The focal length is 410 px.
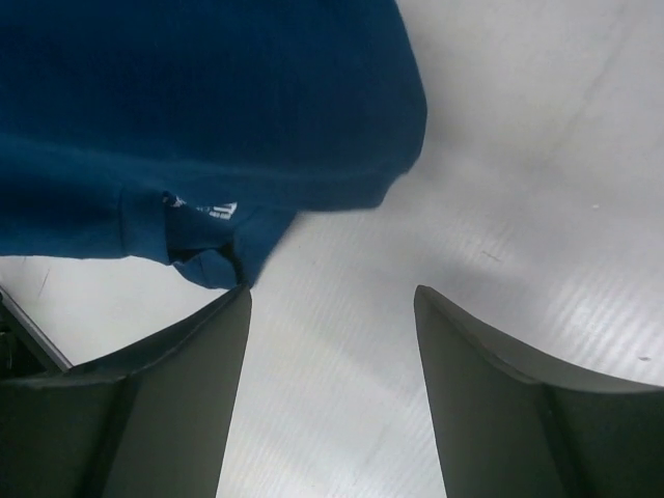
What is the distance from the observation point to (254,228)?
273 millimetres

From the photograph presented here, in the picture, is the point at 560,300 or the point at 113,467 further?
the point at 560,300

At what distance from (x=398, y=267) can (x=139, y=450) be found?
0.627 ft

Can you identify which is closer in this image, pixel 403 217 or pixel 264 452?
pixel 403 217

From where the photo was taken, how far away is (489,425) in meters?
0.080

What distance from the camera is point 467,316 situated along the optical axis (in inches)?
4.41

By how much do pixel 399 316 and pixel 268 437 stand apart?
13.0 centimetres

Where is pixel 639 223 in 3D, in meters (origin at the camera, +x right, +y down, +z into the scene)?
(0.147, -0.015, 0.193)

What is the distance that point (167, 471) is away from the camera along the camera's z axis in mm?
80

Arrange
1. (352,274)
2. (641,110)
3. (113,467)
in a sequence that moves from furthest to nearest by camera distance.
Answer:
(352,274)
(641,110)
(113,467)

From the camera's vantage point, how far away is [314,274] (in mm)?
267

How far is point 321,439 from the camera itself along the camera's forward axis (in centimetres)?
26.3

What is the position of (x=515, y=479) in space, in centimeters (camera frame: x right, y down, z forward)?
(3.3, 4.1, 7.3)

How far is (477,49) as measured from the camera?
0.227 meters

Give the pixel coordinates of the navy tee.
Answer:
[208, 104]

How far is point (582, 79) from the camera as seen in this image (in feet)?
0.671

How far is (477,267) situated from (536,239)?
0.033m

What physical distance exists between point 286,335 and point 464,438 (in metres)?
0.191
